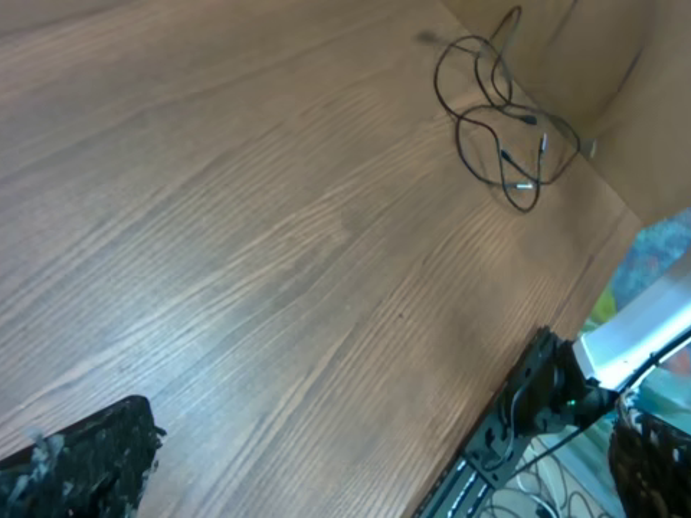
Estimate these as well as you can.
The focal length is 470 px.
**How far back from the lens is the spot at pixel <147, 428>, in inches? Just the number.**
3.9

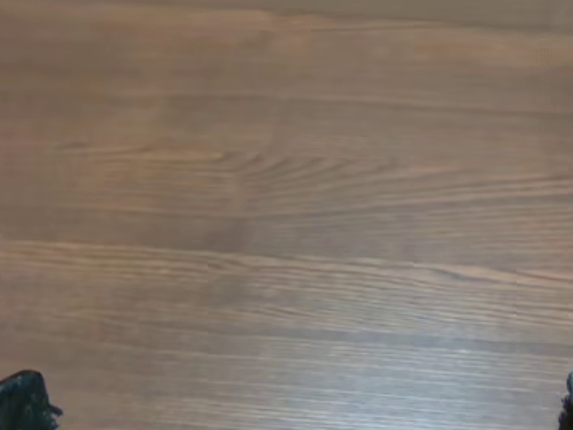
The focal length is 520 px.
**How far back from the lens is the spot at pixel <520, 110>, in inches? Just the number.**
23.7

